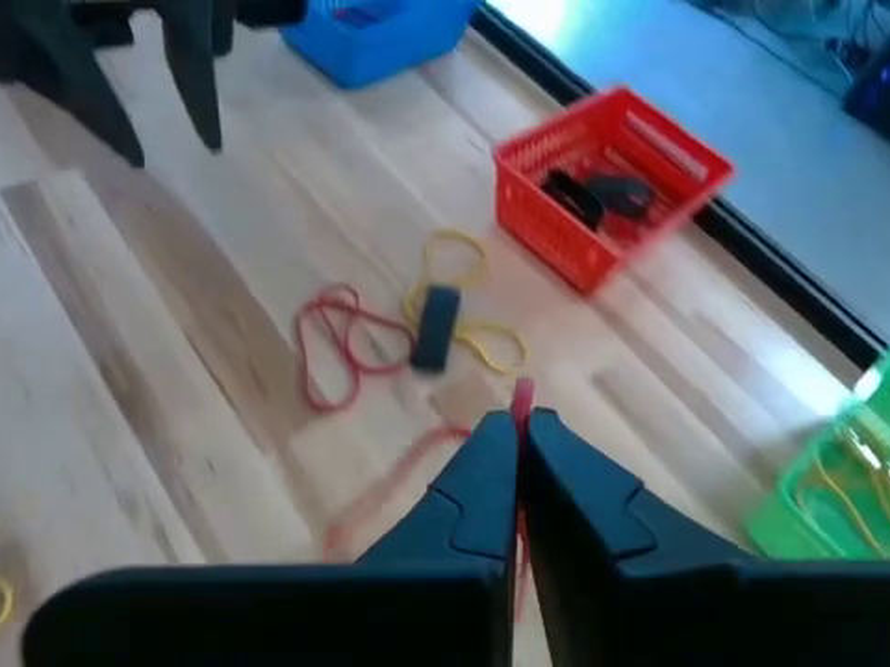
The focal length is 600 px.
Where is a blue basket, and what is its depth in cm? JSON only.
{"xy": [364, 37], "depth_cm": 43.1}
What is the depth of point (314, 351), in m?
0.34
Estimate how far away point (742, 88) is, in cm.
239.1
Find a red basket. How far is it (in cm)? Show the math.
Location: (610, 138)
Edge pixels: (546, 124), (659, 237)
Size in the image = sqrt((659 - 546)**2 + (237 - 124)**2) = 160 px
Physical size ~ 12.0 cm
Depth = focal length * physical size / size in the image = 600 * 12.0 / 160 = 45.0 cm
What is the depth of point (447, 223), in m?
0.41
